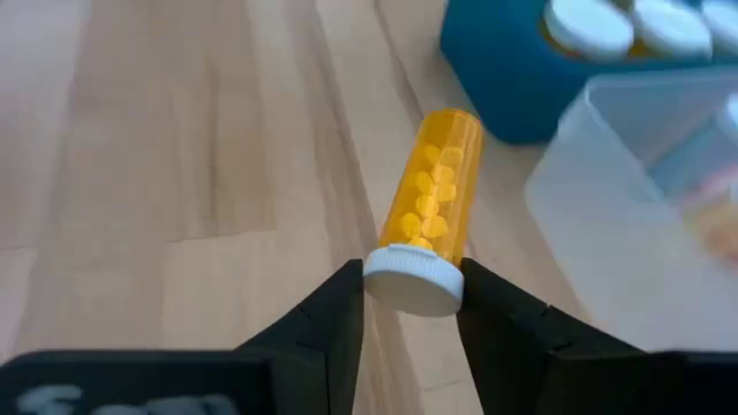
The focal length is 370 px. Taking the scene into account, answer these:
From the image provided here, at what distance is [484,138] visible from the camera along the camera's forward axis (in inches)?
9.02

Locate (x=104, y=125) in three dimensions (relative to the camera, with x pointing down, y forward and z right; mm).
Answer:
(-41, 181, -130)

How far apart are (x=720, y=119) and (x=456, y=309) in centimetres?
18.3

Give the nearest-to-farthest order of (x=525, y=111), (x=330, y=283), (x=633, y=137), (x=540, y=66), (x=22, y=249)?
(x=330, y=283) < (x=22, y=249) < (x=540, y=66) < (x=525, y=111) < (x=633, y=137)

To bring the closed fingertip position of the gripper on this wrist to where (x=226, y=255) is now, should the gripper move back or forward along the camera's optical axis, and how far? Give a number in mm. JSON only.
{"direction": "forward", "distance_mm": 51}

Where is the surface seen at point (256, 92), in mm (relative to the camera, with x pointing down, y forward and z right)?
(-66, 211, -65)

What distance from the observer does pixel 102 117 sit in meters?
0.183

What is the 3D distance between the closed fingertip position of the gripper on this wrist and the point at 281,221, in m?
0.084

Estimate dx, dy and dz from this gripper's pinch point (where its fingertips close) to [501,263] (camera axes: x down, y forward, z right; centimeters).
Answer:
(0.9, 7.6, 5.4)

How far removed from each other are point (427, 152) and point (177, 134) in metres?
0.136

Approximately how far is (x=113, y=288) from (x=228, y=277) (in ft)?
0.140

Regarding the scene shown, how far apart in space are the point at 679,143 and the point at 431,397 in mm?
185

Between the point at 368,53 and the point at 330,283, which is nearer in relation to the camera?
the point at 330,283

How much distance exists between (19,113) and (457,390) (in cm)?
23.5

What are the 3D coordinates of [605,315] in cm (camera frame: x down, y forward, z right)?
(5.0, 17.5, 11.1)

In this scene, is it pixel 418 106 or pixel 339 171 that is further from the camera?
pixel 418 106

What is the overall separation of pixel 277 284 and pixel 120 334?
2.33 inches

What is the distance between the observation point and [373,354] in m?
0.151

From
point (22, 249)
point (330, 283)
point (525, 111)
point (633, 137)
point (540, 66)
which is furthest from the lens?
point (633, 137)

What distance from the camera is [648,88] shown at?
7.28 inches

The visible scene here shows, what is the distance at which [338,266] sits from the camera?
0.550 ft

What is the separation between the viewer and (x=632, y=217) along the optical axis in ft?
0.471

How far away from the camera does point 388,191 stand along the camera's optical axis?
194 millimetres

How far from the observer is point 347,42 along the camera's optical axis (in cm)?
25.1

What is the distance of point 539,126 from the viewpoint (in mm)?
210

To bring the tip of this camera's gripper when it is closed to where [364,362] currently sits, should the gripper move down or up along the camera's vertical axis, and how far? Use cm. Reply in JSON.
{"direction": "down", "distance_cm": 4.3}
